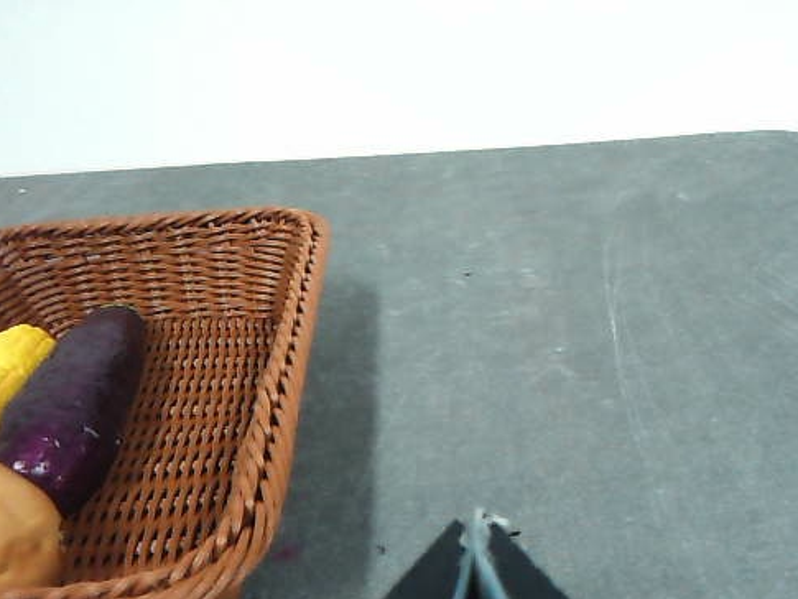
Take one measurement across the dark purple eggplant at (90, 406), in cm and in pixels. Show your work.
Physical size ≈ 4.6 cm
Edges: (40, 366), (121, 430)
Size in pixels = √((121 - 40)² + (430 - 366)²) = 103 px
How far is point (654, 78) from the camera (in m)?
0.70
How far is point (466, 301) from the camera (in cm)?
46.1
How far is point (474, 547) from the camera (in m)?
0.11
